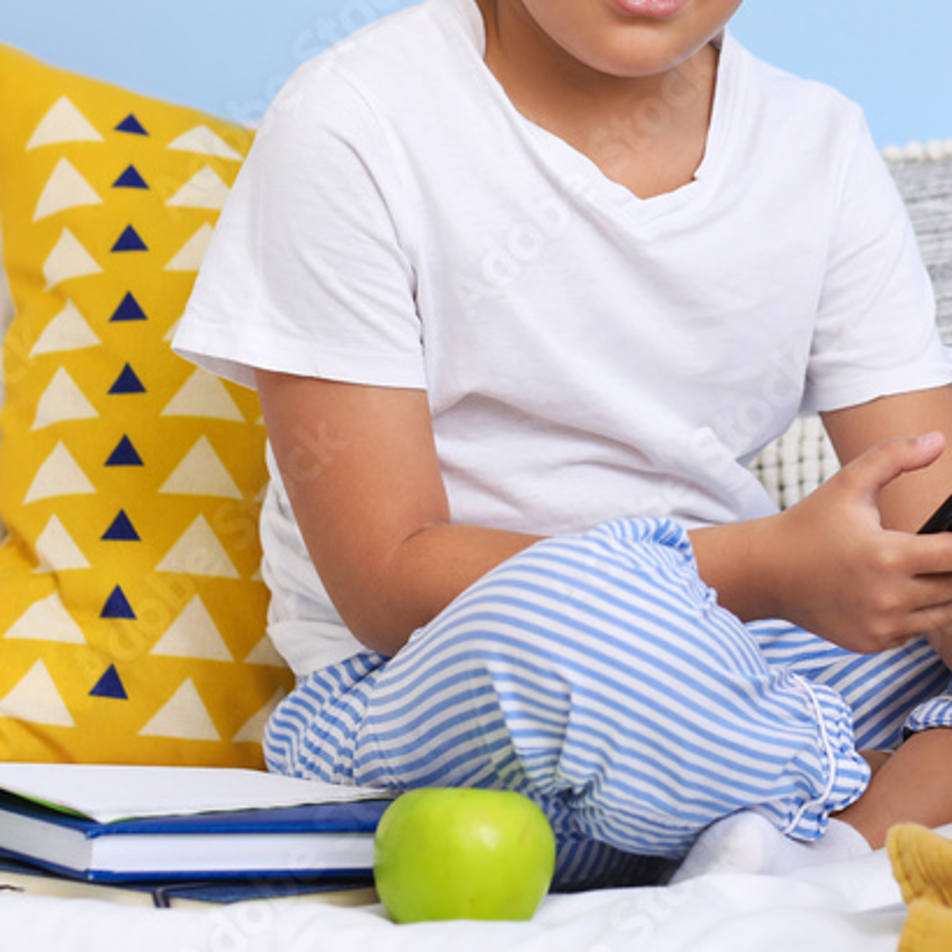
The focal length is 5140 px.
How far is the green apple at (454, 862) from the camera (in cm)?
223.5
